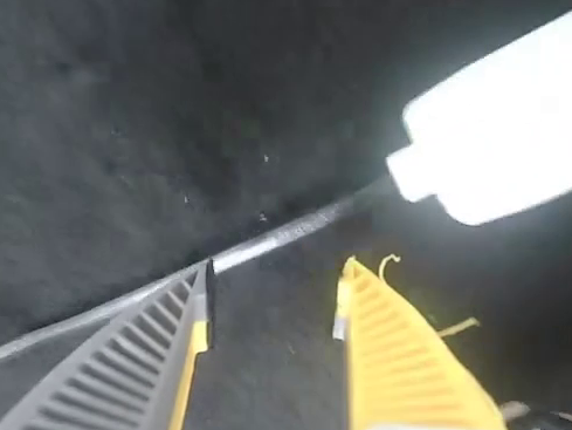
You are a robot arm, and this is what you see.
how much further is the surface at (290,413) than the surface at (84,49) from the cam
No need to be exact. Reply in plain English.
Answer:
Behind the surface at (84,49), at a greater camera distance, sits the surface at (290,413), by 2 in.
which is deeper the surface at (200,15) or the surface at (317,315)
Reply in plain English.
Answer:
Seen from the camera, of the surface at (200,15) and the surface at (317,315) the further one is the surface at (317,315).
Say the depth of the surface at (81,32). No need to be exact. Reply in plain English.
Answer:
Looking through the camera, the surface at (81,32) is about 5 in away.
I'd like to know the distance between the surface at (215,22) and the surface at (317,315). No need to be exact. Reply in plain English.
Answer:
Taking depth into account, the surface at (215,22) and the surface at (317,315) are 3 in apart.
Can you tell how far the surface at (215,22) is from the camera? No need to be exact. Reply in plain English.
Answer:
By my estimate, the surface at (215,22) is 5 in from the camera.
At what distance from the camera does the surface at (440,136) appear? No need to be exact. Reply in plain English.
Answer:
From the lens, the surface at (440,136) is about 5 in away.
